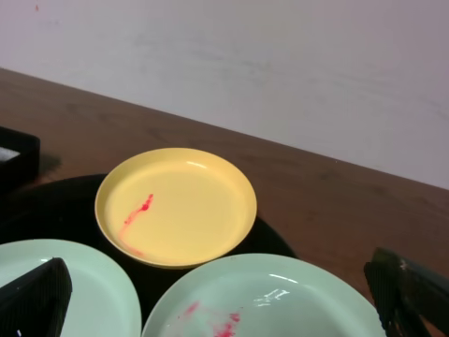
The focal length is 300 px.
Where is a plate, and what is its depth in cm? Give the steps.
Position in the image: (262, 295)
Opposite edges: (164, 295), (360, 295)
Size in the image = 360 - 164 = 196 px
True size ≈ 17.0 cm
Depth = focal length × true size / size in the image = 300 × 17.0 / 196 = 26.0 cm
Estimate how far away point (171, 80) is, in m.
0.635
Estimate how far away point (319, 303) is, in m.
0.268
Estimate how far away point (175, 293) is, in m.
0.258
